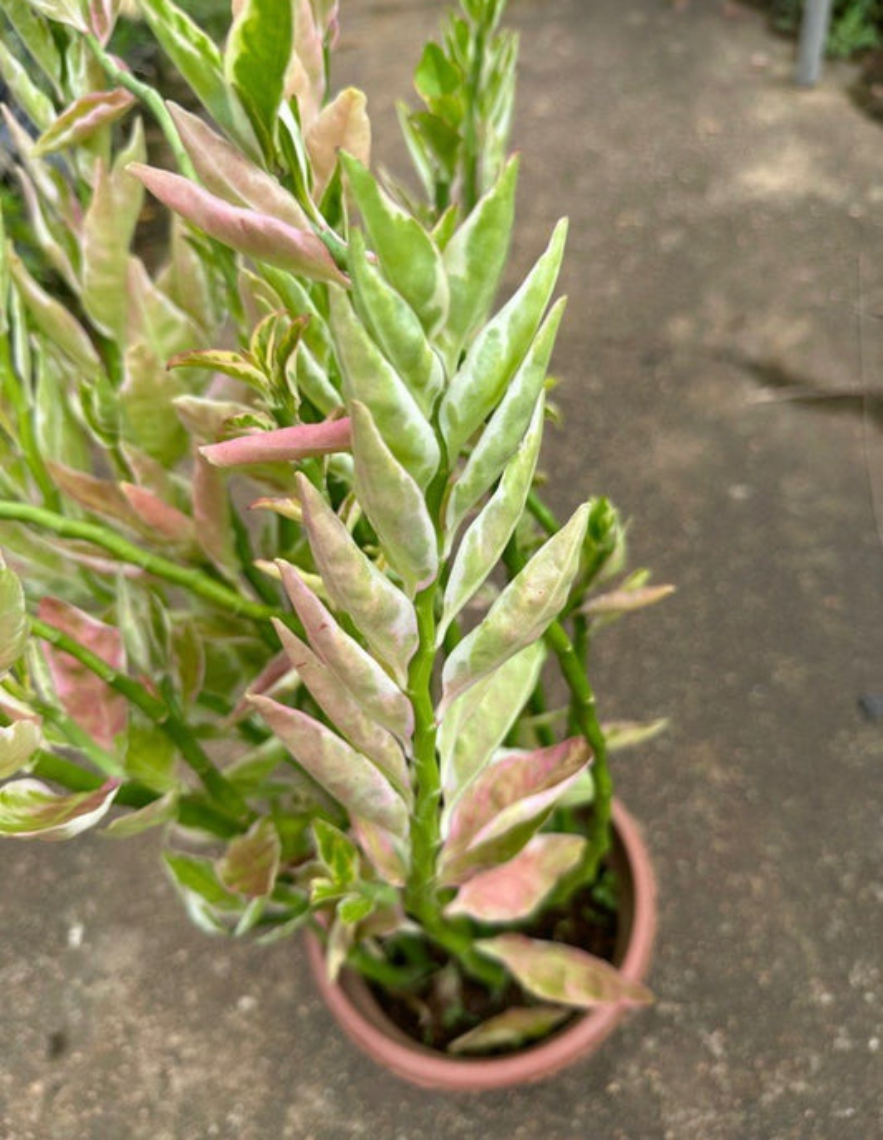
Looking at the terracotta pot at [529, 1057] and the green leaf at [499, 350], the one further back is the terracotta pot.
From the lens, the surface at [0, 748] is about 58 centimetres away.
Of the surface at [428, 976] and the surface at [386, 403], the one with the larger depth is the surface at [428, 976].
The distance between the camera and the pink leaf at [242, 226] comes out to 50 centimetres.
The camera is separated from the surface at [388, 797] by 65 centimetres.
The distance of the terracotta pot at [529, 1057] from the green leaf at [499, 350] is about 47 centimetres.
